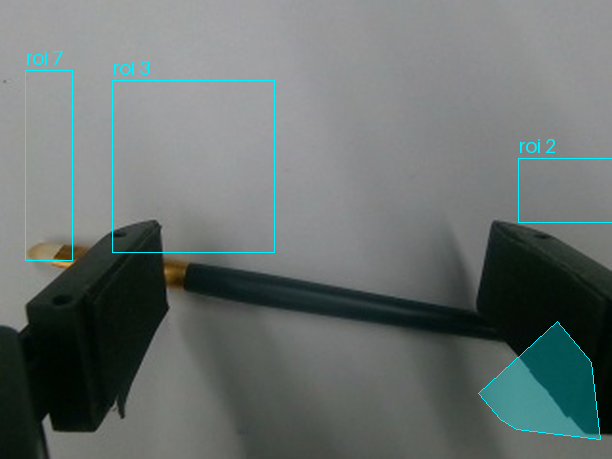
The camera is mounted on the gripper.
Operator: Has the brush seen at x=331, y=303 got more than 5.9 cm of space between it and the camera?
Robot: Yes
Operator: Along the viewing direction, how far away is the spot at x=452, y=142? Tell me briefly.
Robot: About 11.4 cm from the camera.
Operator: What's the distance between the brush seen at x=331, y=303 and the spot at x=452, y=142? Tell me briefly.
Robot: About 5.4 cm.
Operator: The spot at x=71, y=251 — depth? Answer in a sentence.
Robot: It's 10.9 cm away.
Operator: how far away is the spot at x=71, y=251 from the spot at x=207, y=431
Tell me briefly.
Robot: Around 5.9 cm, point to point.
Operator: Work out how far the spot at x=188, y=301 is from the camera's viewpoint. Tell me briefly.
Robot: Looks like 10.9 cm.
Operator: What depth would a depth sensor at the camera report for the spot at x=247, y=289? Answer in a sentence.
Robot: It's about 10.5 cm away.
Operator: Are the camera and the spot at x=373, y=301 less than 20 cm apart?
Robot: Yes
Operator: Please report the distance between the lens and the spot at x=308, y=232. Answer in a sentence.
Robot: I'd estimate 11.1 cm.
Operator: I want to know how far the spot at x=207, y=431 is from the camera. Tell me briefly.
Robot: 10.5 cm from the camera.
